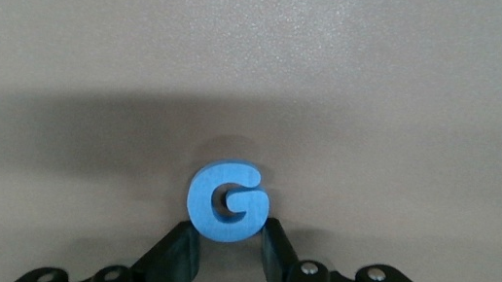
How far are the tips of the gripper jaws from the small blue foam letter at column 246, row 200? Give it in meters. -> Roughly 0.030 m
